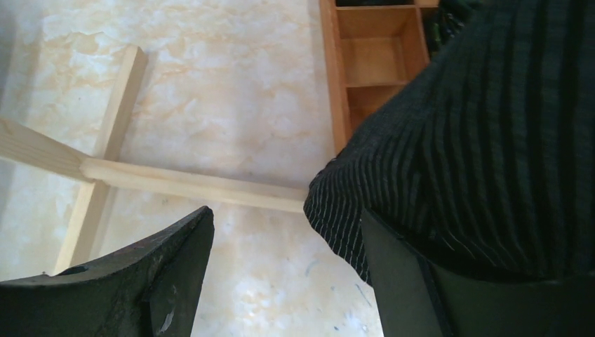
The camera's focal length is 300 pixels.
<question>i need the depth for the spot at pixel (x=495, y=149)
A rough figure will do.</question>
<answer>7 centimetres</answer>
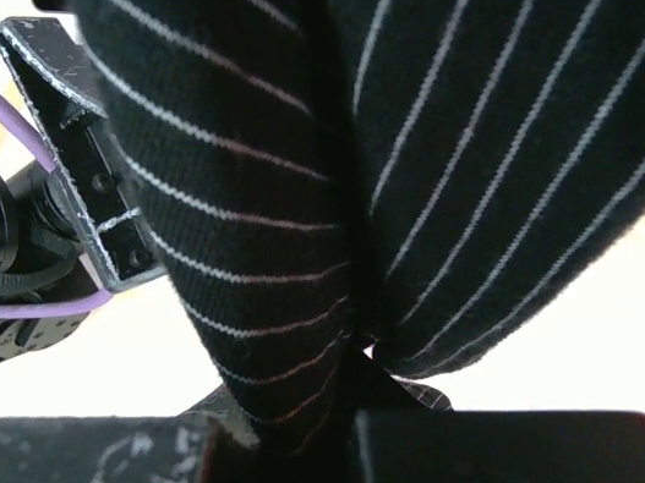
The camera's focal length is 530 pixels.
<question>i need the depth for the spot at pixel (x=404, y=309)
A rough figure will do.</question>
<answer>8 centimetres</answer>
